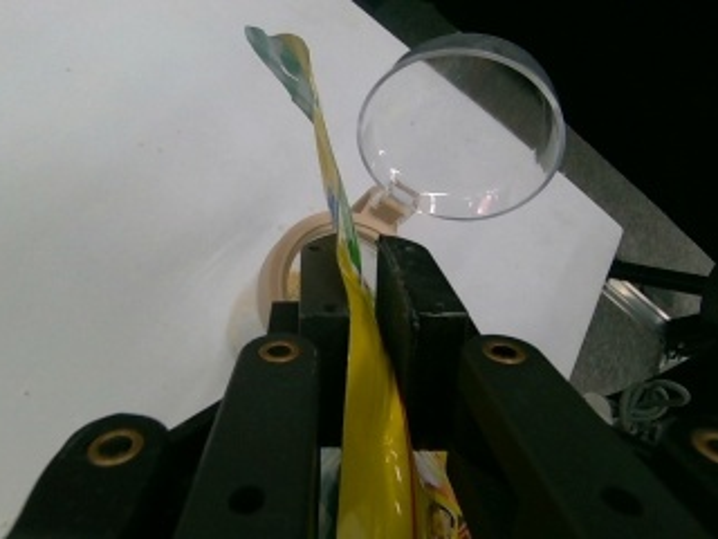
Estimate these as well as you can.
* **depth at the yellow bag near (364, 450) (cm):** 7.8
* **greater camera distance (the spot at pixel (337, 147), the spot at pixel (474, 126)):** spot at pixel (337, 147)
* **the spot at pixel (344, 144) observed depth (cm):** 36.1
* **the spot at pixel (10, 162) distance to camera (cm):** 25.8
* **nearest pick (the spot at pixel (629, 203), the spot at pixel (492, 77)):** spot at pixel (492, 77)
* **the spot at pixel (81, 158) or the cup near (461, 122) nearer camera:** cup near (461, 122)
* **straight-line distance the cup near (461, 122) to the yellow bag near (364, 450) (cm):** 16.2
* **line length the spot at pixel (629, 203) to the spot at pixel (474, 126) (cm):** 156.6
